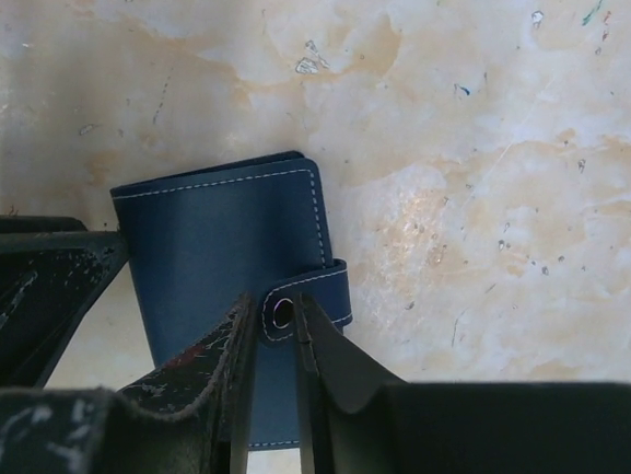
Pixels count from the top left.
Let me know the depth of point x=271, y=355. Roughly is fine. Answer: 17 centimetres
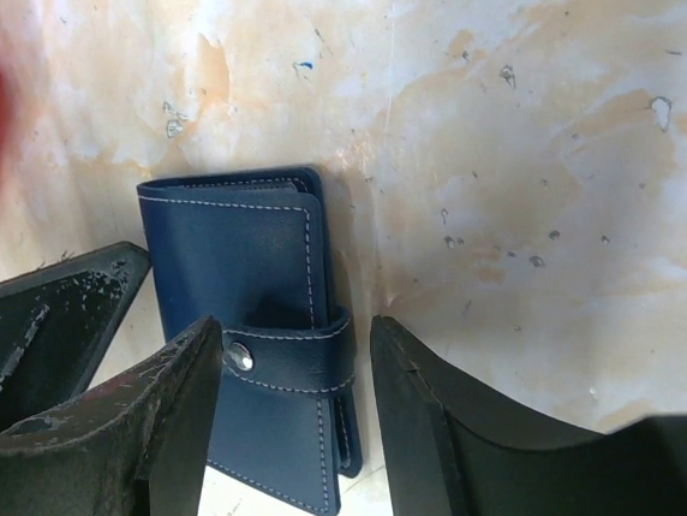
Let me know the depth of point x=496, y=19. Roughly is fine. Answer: 11 centimetres
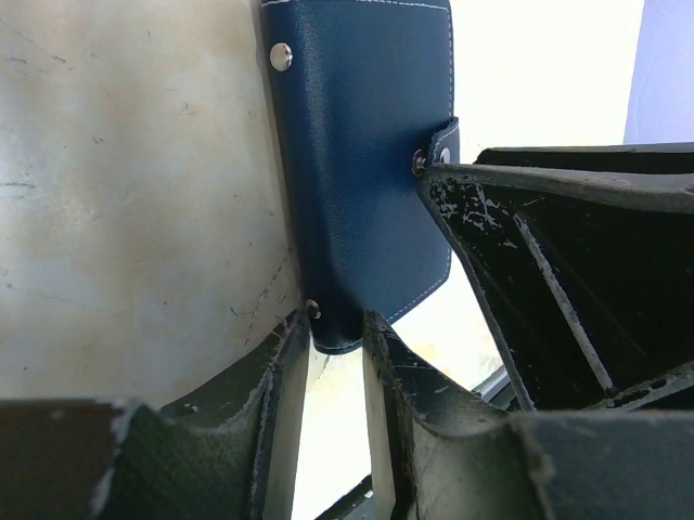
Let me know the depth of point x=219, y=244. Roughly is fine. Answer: 12 centimetres
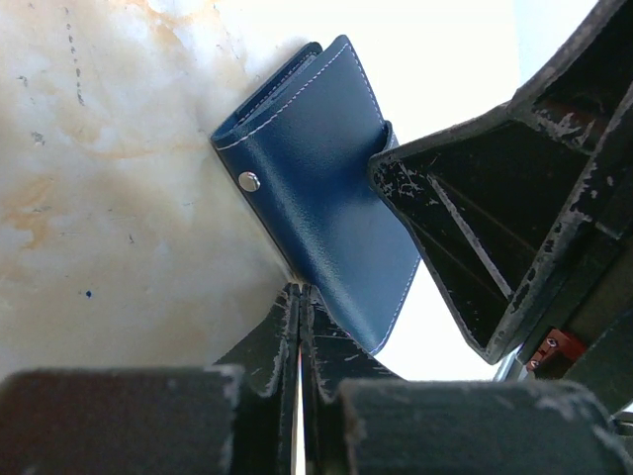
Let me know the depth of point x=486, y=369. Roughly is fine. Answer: 34 centimetres
